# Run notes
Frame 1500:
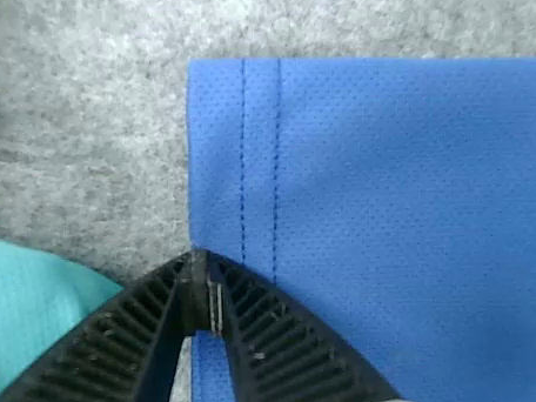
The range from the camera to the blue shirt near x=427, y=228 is 5 inches.
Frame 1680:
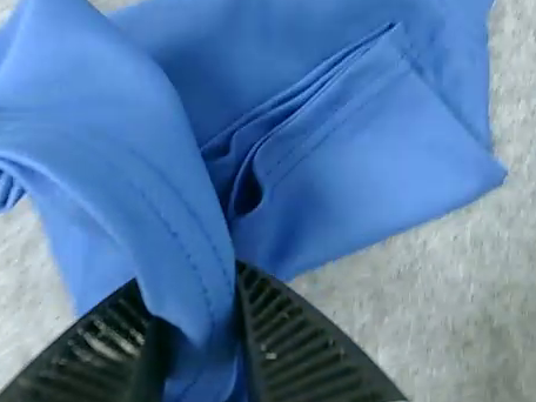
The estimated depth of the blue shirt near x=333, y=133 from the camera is 9 inches.
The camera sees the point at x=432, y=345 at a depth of 10 inches.
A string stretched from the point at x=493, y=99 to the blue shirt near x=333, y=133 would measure 3 inches.
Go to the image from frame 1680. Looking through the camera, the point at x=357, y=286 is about 10 inches away.
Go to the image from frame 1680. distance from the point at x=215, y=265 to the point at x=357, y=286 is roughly 5 inches
